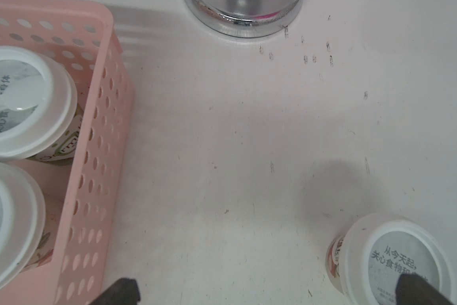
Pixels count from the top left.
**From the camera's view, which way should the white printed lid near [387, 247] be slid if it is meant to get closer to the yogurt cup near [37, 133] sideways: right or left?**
Left.

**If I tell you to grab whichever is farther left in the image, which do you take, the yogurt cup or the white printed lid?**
The yogurt cup.

